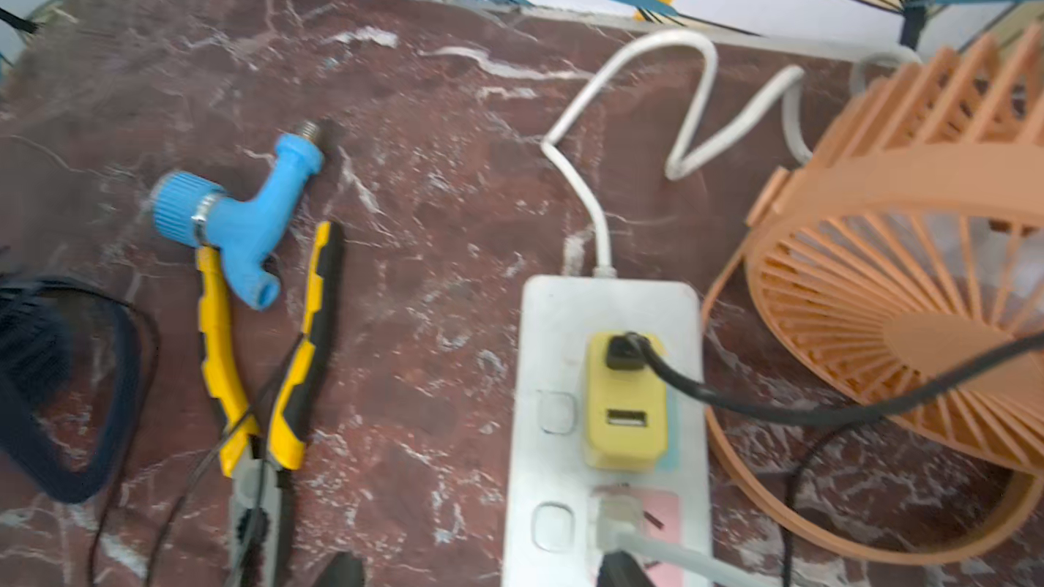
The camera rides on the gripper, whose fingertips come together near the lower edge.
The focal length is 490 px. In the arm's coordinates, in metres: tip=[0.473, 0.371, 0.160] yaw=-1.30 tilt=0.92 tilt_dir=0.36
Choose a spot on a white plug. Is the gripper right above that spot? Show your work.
White plug: pixel (617, 514)
Going straight down, the gripper lands at: (514, 568)
Gap right in the image ≈ 0.039 m
Gap up in the image ≈ 0.017 m
Image right, in the arm's axes = (cos(yaw), sin(yaw)) = (cos(-1.30), sin(-1.30)) = (0.267, -0.964)
Image up, in the arm's axes = (-sin(yaw), cos(yaw)) = (0.964, 0.267)
Move = gap right * image right + gap up * image up = 0.039 * (0.267, -0.964) + 0.017 * (0.964, 0.267) = (0.027, -0.033) m
New position = tip + move = (0.473, 0.371) + (0.027, -0.033) = (0.500, 0.338) m
Length of the move = sqrt(0.027^2 + (-0.033)^2) = 0.043 m
Lined up (within 0.02 m)? 0.043 >= 0.02, so no
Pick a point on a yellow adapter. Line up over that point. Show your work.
Yellow adapter: pixel (624, 411)
Going straight down, the gripper lands at: (514, 568)
Gap right in the image ≈ 0.040 m
Gap up in the image ≈ 0.045 m
Image right, in the arm's axes = (cos(yaw), sin(yaw)) = (cos(-1.30), sin(-1.30)) = (0.267, -0.964)
Image up, in the arm's axes = (-sin(yaw), cos(yaw)) = (0.964, 0.267)
Move = gap right * image right + gap up * image up = 0.040 * (0.267, -0.964) + 0.045 * (0.964, 0.267) = (0.054, -0.027) m
New position = tip + move = (0.473, 0.371) + (0.054, -0.027) = (0.527, 0.344) m
Length of the move = sqrt(0.054^2 + (-0.027)^2) = 0.060 m
Lined up before moving (within 0.02 m)? 0.060 >= 0.02, so no
